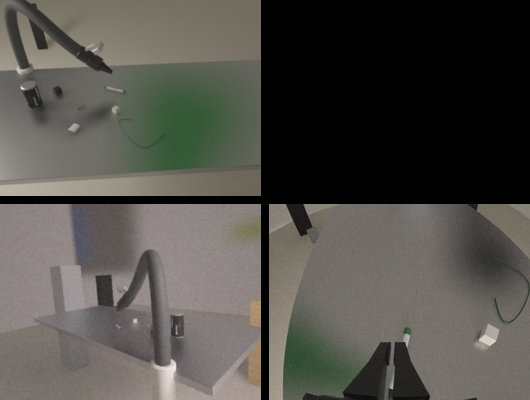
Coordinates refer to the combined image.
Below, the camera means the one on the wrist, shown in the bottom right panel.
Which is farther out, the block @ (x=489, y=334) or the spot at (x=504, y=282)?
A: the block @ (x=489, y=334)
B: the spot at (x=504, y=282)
B
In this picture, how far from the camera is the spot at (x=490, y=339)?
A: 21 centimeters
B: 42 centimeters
A
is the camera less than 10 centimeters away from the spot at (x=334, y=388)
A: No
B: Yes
A
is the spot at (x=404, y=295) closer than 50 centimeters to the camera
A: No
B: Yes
B
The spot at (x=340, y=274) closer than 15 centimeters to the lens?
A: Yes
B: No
B
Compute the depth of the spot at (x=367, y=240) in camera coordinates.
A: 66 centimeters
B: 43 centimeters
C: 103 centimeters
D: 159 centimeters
B
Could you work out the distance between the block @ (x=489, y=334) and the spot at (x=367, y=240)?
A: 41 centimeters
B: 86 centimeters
A
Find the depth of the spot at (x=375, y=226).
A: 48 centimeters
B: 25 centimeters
A
